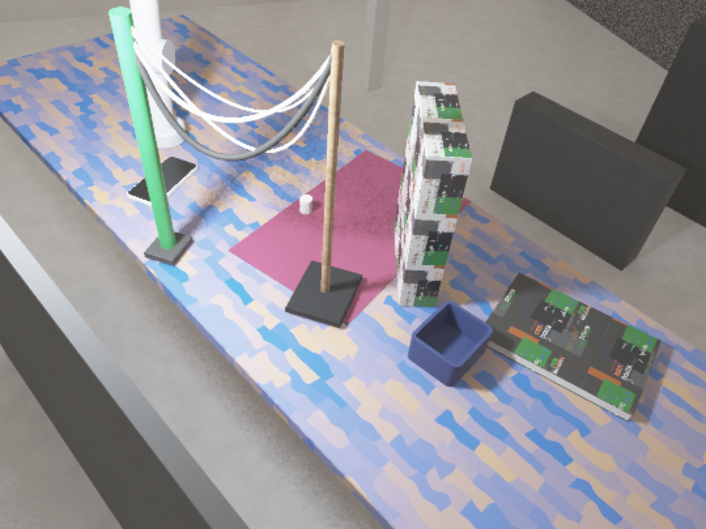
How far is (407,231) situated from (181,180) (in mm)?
493

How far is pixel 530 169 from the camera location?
253.4cm

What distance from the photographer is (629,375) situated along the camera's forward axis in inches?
35.39

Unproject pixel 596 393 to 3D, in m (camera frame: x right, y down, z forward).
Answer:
(0.359, 0.190, 0.872)

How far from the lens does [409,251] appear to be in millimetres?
899

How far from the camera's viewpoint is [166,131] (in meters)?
1.24

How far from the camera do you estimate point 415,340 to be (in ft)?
2.88

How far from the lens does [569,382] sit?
883 mm

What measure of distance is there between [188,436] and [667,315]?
1791 mm

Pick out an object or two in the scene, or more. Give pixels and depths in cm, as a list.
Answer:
- box (429, 192): 82.0 cm
- phone (173, 176): 117.6 cm
- bin (450, 341): 94.1 cm
- book (573, 345): 93.3 cm

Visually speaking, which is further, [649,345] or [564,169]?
[564,169]

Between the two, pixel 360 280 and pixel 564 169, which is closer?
pixel 360 280

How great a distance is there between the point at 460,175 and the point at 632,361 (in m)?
0.41

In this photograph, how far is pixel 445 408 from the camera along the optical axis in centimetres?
85.8

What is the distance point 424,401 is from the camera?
2.833ft

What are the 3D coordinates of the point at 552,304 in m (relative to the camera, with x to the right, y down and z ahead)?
(0.333, 0.068, 0.991)

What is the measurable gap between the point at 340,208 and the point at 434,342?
0.35 meters

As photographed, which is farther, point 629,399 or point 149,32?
point 149,32
